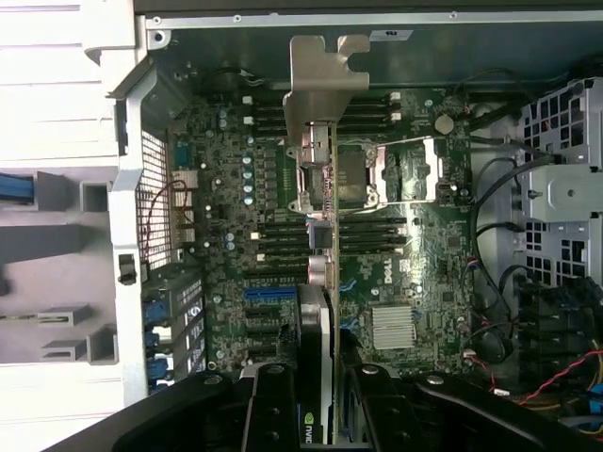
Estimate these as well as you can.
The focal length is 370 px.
Input: please estimate depth for the board located at (424, 254)
Report lengths in m. Format: JSON
Output: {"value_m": 0.391}
Input: between point (510, 300) and point (313, 416) which is further from camera
Format: JSON
Output: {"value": "point (510, 300)"}
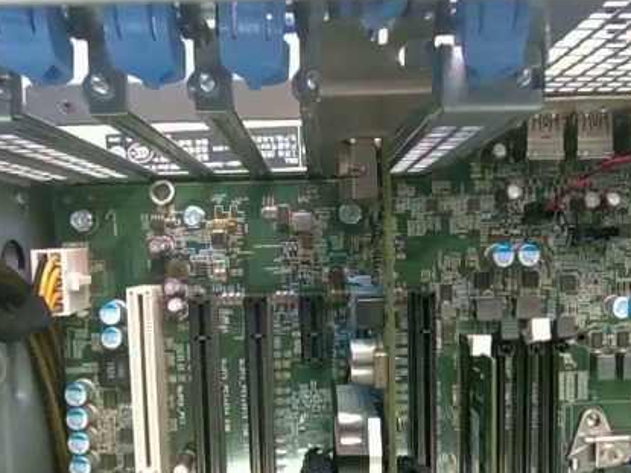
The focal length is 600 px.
Input: please estimate depth for the gpu located at (361, 452)
Report lengths in m. Format: JSON
Output: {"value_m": 0.136}
Input: between point (552, 57) and point (227, 440) which is further from camera
Format: JSON
Output: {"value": "point (227, 440)"}
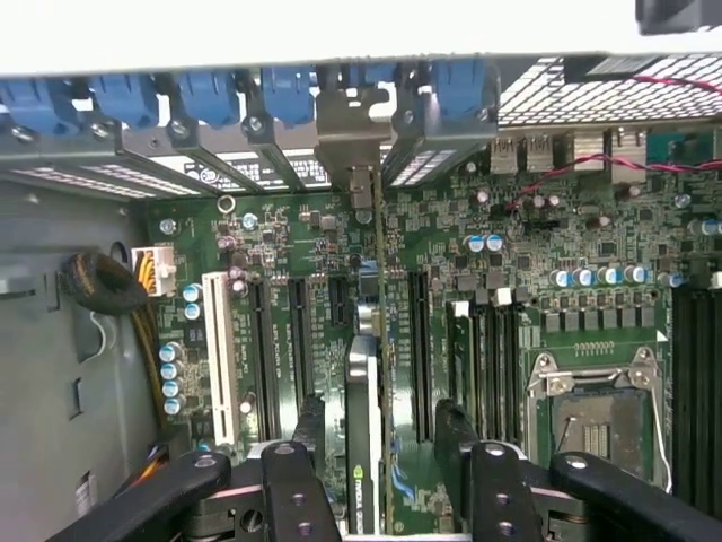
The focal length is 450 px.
Input: please estimate depth for the motherboard located at (587, 226)
Report lengths in m. Format: JSON
Output: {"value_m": 0.233}
Input: between point (219, 490) and the metal end plate located at (352, 129) which is further from camera
Format: JSON
Output: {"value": "metal end plate located at (352, 129)"}
